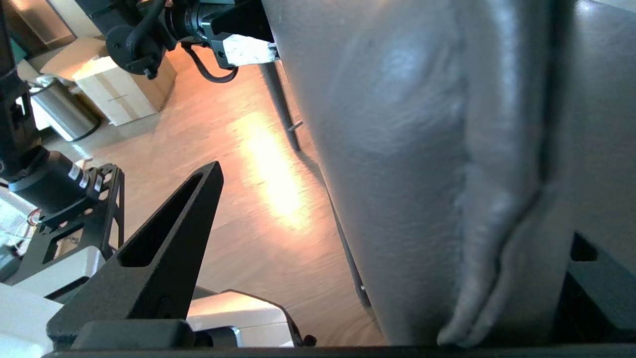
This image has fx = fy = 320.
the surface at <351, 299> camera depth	31.1 in
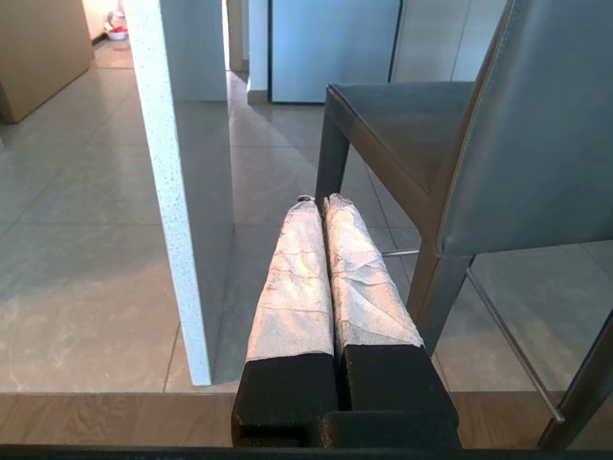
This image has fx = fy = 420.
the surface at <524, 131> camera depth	13.0 in
